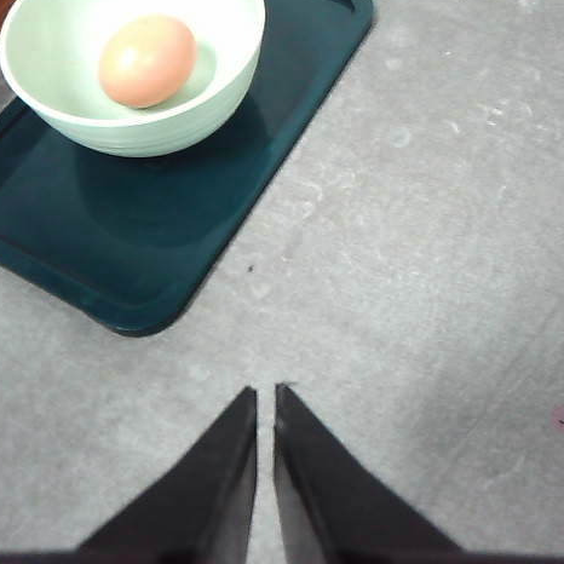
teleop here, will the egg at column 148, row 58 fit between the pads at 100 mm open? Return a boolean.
true
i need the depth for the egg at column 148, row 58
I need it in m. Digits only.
0.289
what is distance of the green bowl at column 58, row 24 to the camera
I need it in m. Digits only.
0.297
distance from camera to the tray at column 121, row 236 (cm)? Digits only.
28.8
